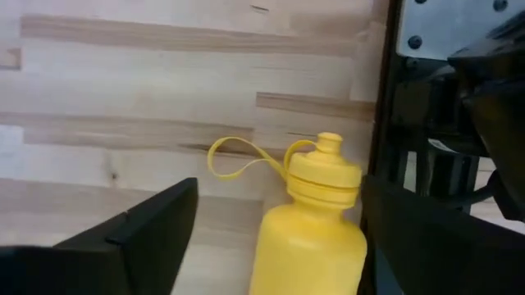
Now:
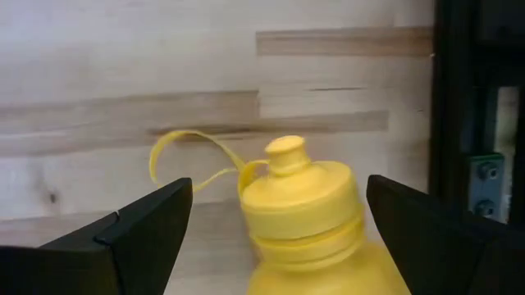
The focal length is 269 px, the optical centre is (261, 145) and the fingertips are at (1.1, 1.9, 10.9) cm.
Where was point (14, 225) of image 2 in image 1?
[85, 189]
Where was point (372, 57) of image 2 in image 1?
[333, 117]
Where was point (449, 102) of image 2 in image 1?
[377, 155]
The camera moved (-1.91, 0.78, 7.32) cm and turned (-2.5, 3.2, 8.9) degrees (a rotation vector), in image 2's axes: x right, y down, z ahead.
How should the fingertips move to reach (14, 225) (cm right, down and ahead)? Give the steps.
In image 1: (85, 189)
Lens distortion: small
With the camera's turn undone = (85, 189) rotated by (2.5, -3.2, -8.9) degrees = (73, 207)
Shift in x = 73 - 14 = 59 px
Pixels from centre = 73 - 261 = -188 px
Depth = (focal length × move right - pixels from centre × move ahead) / shift = (269 × (-1.91) - (-188) × 7.32) / 59 = (-513.79 - (-1376.16)) / 59 = 862.37 / 59 = 14.6 cm
Right of the camera ≈ -13.6 cm
Down from the camera ≈ 4.4 cm
Offset = (right, down, depth) - fingertips = (-13.6, 4.4, 14.6) - (1.1, 1.9, 10.9) = (-14.7, 2.5, 3.7) cm
Between the fingers? no
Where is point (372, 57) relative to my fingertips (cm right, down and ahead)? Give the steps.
In image 1: (333, 117)
Lens distortion: small
With the camera's turn undone = (333, 117) rotated by (2.5, -3.2, -8.9) degrees = (312, 96)
Shift in x = 312 - 372 = -60 px
Pixels from centre = 312 - 261 = 51 px
Depth = (focal length × move right - pixels from centre × move ahead) / shift = (269 × (-1.91) - 51 × 7.32) / (-60) = (-513.79 - 373.32) / (-60) = -887.11 / (-60) = 14.8 cm
Right of the camera = (x - centre x) × depth / focal length = (372 - 261) × 14.8 / 269 = 6.1 cm
Down from the camera = (y - centre y) × depth / focal length = (57 - 145) × 14.8 / 269 = -4.8 cm
Offset = (right, down, depth) - fingertips = (6.1, -4.8, 14.8) - (1.1, 1.9, 10.9) = (5.0, -6.7, 3.9) cm
Between the fingers? no
